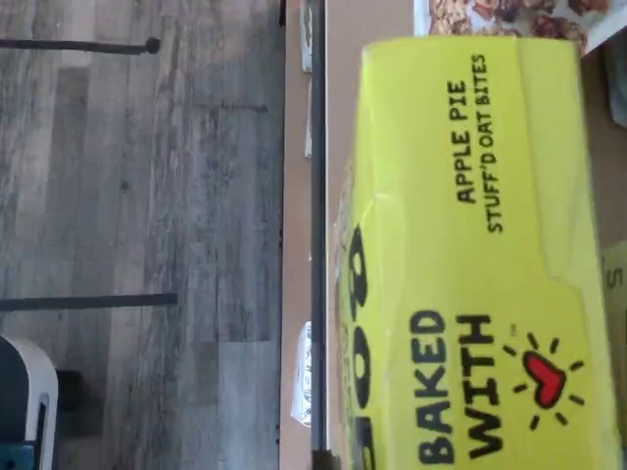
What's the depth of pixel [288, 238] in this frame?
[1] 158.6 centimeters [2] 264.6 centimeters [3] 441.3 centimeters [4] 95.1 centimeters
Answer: 4
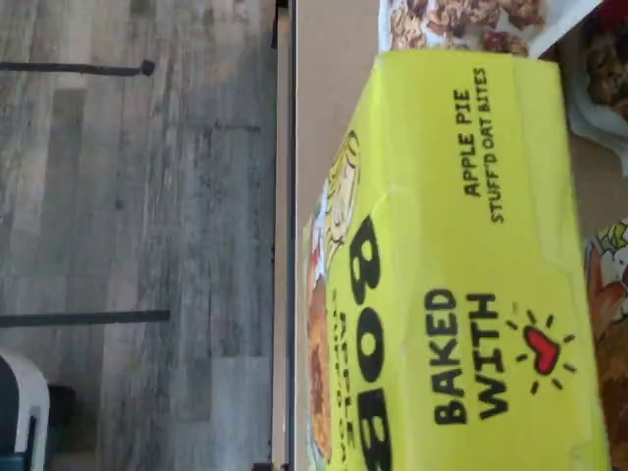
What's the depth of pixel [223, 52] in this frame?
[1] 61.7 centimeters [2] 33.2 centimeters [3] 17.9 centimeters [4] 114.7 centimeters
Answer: 4
